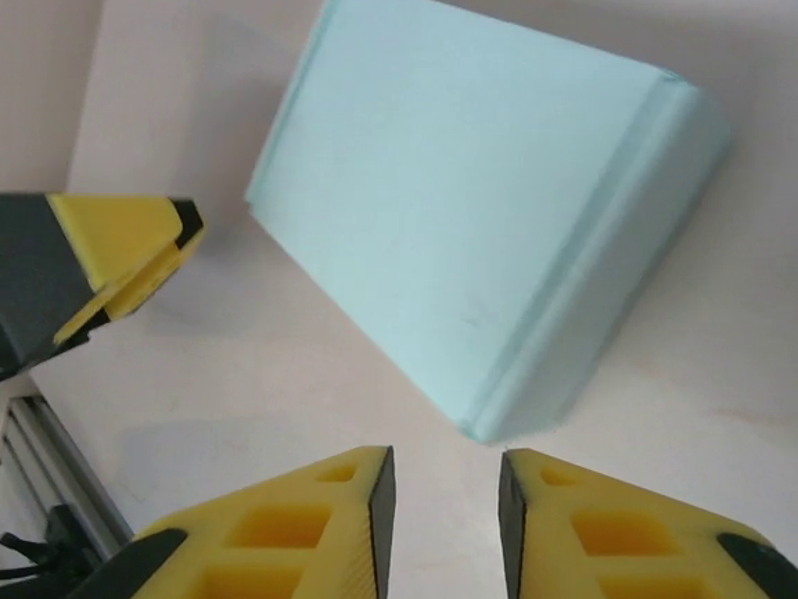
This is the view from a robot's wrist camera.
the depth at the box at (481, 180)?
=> 149 mm, roughly.
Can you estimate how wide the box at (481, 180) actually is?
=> It measures about 100 mm.
